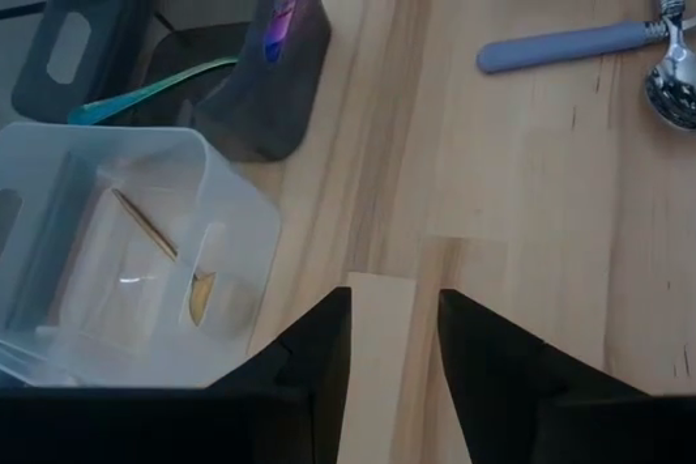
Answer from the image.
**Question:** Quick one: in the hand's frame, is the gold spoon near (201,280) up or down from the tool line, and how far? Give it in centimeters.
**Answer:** down: 3.8 centimeters

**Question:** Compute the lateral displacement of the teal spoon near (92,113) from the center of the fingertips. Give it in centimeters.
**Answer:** left: 21.3 centimeters

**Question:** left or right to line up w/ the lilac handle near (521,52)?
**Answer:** right

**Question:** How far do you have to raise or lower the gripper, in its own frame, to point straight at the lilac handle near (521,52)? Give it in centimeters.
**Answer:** up: 7.4 centimeters

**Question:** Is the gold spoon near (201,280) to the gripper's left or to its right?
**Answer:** left

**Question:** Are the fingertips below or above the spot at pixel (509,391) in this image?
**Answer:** above

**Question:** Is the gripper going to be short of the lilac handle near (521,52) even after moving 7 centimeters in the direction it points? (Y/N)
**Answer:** Y

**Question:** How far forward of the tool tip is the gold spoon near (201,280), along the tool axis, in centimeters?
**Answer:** 10.0 centimeters

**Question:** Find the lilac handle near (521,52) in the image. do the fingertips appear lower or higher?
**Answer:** lower

